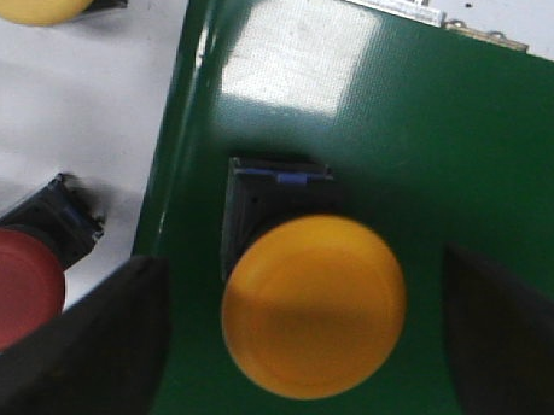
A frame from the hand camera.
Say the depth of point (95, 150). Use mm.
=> 251
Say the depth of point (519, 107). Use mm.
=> 199
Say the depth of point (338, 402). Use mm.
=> 218
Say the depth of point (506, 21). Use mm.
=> 262
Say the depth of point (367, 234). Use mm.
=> 126
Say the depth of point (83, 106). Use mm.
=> 246
